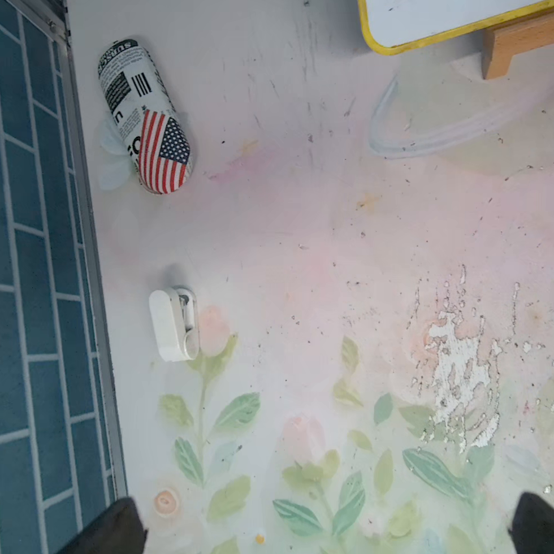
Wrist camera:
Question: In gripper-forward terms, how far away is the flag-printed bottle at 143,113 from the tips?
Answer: 337 mm

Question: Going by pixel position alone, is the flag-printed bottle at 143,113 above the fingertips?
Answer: yes

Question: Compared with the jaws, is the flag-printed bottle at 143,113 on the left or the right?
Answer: left

